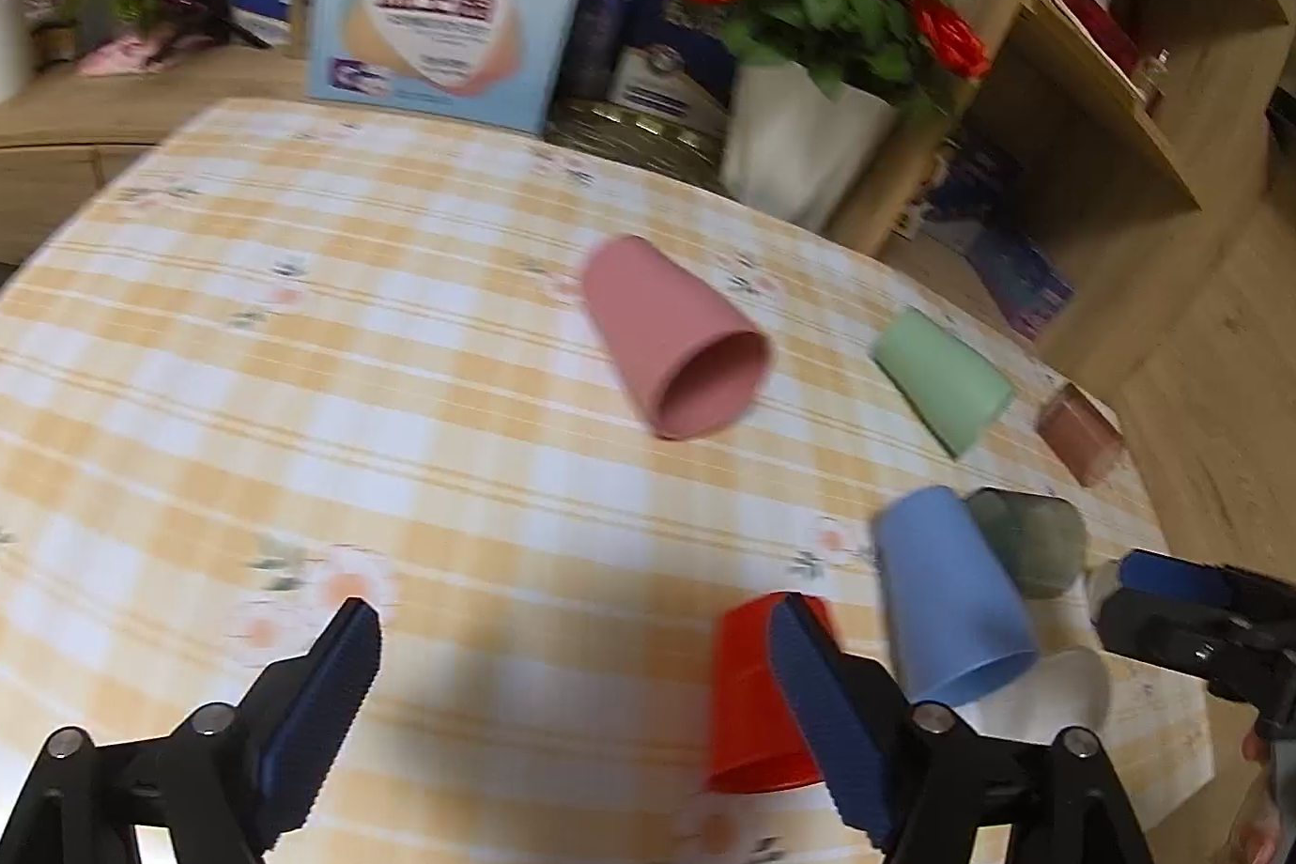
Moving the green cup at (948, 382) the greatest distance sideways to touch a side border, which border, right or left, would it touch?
Left
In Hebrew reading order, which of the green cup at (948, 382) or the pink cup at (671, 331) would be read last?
The pink cup
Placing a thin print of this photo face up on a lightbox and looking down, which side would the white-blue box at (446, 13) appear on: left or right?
Left
